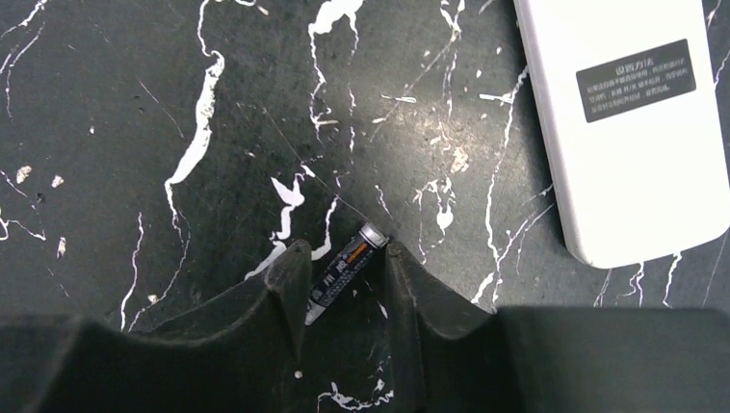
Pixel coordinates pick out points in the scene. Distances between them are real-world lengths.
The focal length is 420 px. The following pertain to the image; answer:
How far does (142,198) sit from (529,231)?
0.141 m

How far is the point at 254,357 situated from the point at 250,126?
91 mm

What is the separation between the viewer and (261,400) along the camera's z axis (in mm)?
81

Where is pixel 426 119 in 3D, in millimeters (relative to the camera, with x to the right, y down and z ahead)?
(22, -31, 148)

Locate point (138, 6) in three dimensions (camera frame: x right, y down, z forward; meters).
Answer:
(-0.076, -0.068, 0.139)

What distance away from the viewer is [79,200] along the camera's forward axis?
0.487ft

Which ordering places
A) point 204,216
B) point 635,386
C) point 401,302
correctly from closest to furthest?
point 635,386, point 401,302, point 204,216

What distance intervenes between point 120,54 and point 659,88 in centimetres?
17.8

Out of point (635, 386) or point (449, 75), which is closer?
point (635, 386)

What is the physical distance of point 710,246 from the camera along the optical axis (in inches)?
6.22

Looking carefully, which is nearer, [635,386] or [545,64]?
[635,386]

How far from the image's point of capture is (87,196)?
0.486ft

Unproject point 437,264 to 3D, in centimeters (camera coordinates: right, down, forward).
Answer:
(2.7, 2.1, 15.6)

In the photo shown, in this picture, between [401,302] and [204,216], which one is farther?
[204,216]

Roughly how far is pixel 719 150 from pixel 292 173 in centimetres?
14.4

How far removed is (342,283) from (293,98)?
2.68 inches

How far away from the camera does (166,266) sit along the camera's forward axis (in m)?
0.153

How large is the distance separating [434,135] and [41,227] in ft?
0.475

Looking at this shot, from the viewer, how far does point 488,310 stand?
0.522 ft

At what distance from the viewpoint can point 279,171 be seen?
149 mm

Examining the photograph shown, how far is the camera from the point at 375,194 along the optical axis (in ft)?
0.496

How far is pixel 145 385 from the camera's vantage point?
45 millimetres

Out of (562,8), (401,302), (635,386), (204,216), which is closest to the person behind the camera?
(635,386)
